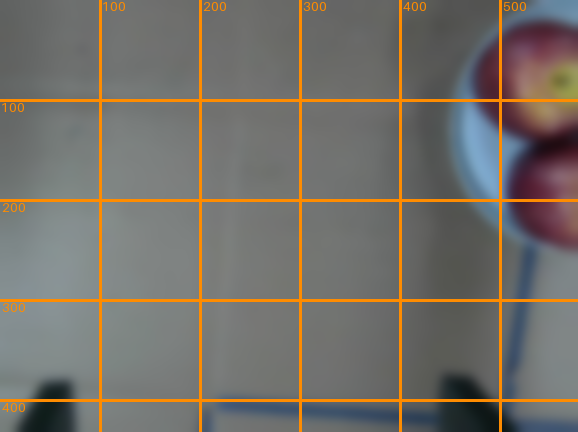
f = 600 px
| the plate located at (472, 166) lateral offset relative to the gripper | Right: 18 cm |
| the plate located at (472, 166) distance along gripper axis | 29 cm |
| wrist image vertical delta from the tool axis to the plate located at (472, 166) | Up: 4 cm |
